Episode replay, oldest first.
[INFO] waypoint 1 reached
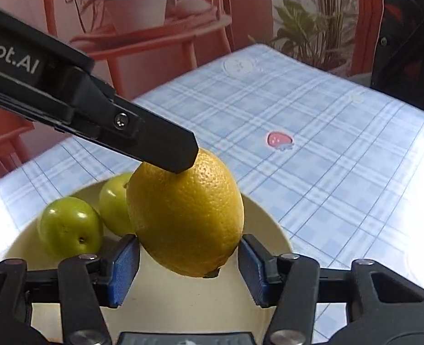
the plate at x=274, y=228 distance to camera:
0.201m
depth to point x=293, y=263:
0.095m
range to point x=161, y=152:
0.112m
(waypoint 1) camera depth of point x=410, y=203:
0.236m
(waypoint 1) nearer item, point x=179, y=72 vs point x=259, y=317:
Point x=259, y=317
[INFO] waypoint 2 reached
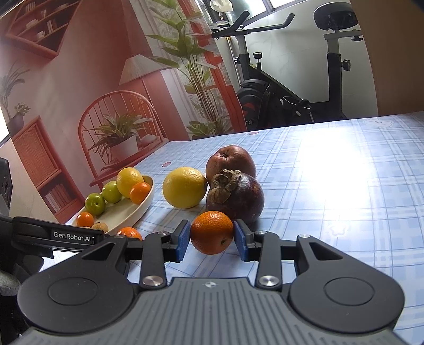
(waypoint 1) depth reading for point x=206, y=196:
0.121m
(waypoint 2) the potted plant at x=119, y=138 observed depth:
0.882m
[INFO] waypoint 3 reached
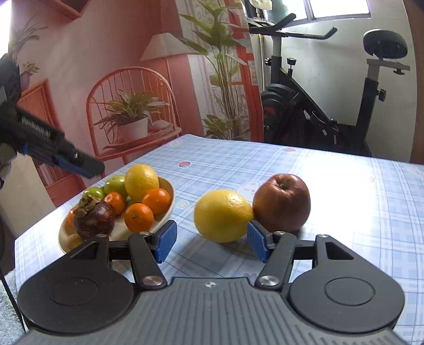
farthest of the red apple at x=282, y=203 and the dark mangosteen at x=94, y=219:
The dark mangosteen
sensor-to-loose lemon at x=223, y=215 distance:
0.184m
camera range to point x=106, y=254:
0.069m
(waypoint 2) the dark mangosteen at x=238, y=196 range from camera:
0.178m
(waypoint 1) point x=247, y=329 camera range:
0.175m
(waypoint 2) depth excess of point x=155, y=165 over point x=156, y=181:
0.109m
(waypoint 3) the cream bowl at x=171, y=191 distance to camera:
0.277m
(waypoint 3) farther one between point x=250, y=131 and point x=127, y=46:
Point x=250, y=131
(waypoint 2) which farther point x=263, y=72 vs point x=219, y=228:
Point x=263, y=72
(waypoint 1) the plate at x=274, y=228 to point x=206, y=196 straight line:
0.093m
